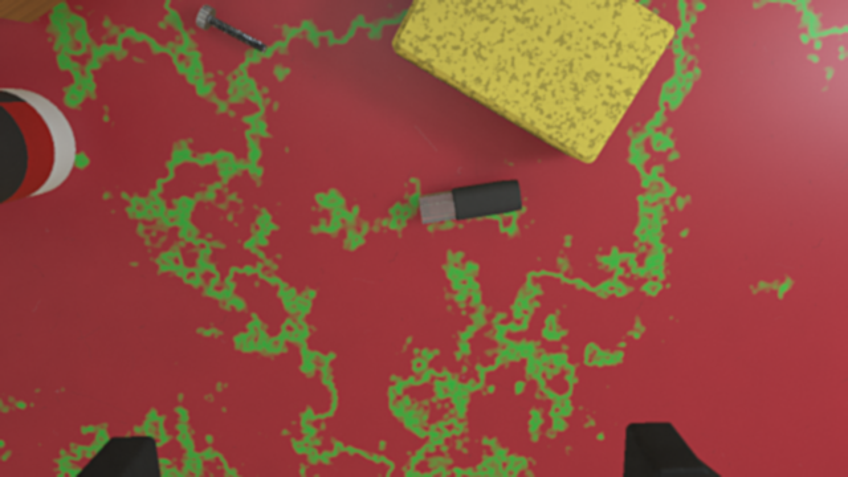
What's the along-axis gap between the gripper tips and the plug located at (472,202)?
Still 15.4 cm.
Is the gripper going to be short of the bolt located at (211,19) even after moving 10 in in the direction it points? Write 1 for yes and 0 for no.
0
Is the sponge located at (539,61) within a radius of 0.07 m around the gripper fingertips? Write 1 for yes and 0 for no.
0
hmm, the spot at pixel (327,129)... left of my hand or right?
Left, that's it.
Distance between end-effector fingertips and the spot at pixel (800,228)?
24.7 cm from the fingertips.
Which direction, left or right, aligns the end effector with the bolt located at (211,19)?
Left, I think.
